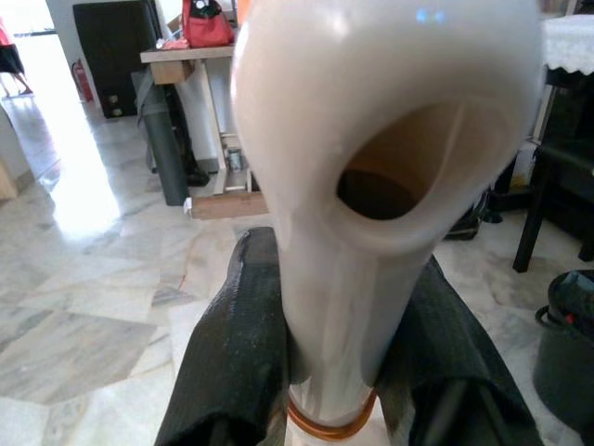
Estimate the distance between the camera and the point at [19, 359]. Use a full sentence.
From the lens, the point at [19, 359] is about 107.9 cm away.

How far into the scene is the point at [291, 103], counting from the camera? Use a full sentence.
From the lens, the point at [291, 103] is about 4.9 cm away.

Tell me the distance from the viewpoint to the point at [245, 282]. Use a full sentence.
Measured from the camera, the point at [245, 282] is 6.7 cm away.

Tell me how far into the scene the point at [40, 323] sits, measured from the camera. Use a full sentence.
The camera is separated from the point at [40, 323] by 119.6 cm.

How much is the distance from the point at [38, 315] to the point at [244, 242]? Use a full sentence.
Between the point at [38, 315] and the point at [244, 242], the distance is 146.4 cm.

